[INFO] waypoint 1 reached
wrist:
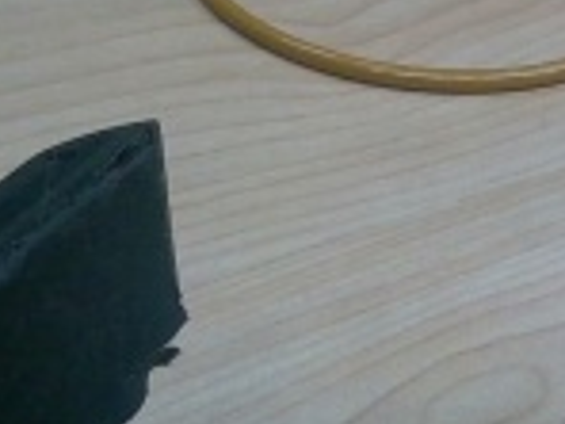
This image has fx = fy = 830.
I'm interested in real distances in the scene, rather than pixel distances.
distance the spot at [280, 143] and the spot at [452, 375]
approximately 7.3 centimeters
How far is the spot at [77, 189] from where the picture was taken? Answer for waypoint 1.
approximately 8.3 centimeters
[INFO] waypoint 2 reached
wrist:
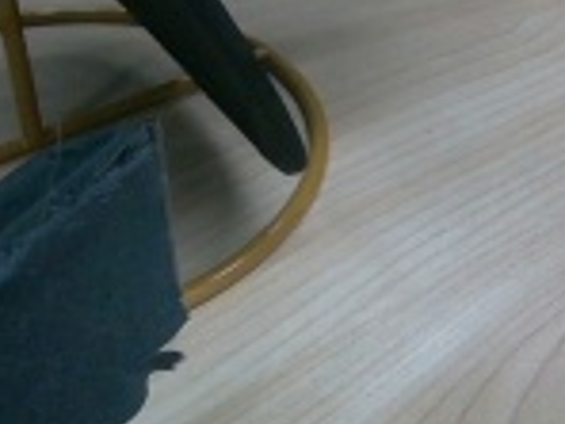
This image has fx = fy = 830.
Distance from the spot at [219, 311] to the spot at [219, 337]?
approximately 0.9 centimeters
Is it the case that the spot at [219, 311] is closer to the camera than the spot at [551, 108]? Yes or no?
yes
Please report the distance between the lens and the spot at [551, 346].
approximately 18.7 centimeters
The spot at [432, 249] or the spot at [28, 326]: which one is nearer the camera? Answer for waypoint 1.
the spot at [28, 326]
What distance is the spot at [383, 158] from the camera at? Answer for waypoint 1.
approximately 19.3 centimeters
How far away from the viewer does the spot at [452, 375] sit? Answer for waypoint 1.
approximately 15.3 centimeters
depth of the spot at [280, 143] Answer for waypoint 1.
approximately 19.9 centimeters
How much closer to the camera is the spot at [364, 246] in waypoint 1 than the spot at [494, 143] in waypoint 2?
7.4 centimeters
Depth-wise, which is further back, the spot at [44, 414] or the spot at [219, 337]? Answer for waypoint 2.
the spot at [219, 337]
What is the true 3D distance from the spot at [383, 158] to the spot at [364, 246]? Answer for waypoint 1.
approximately 2.7 centimeters
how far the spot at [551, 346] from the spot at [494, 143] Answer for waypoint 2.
approximately 8.1 centimeters
